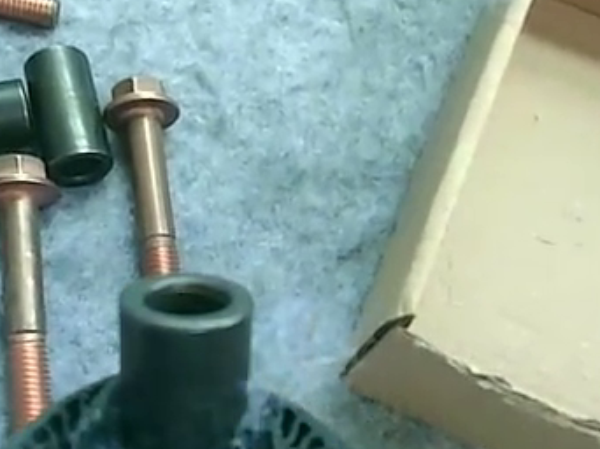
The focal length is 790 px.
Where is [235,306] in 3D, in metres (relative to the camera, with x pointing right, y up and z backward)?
(-0.009, -0.011, -0.107)

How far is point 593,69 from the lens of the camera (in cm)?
25.8

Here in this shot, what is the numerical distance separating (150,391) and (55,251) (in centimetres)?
10.6

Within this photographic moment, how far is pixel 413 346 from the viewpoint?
15.7 centimetres

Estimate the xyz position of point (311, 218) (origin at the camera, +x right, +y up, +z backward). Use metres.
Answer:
(0.003, 0.002, -0.218)

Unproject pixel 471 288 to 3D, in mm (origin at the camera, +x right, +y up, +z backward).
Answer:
(46, -17, -217)

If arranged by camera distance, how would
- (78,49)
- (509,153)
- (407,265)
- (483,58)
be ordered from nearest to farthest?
(407,265)
(483,58)
(78,49)
(509,153)

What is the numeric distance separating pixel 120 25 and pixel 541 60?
13.0cm

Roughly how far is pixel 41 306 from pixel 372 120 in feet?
0.36

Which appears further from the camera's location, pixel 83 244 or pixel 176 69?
pixel 176 69

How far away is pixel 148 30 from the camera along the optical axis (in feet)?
0.77

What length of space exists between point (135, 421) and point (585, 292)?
0.15 metres

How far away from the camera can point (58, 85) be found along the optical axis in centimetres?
20.4

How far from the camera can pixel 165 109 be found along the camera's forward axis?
0.21 m

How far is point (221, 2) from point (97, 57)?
0.142 ft

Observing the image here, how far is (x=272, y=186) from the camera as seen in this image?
220mm

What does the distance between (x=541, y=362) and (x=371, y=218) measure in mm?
58

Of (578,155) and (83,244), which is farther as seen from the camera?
(578,155)

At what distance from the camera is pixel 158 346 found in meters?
0.10

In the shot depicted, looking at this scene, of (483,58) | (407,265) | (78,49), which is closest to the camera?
(407,265)

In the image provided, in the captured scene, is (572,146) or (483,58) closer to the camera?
(483,58)

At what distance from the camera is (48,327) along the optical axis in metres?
0.19

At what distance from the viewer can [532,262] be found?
22.3 centimetres
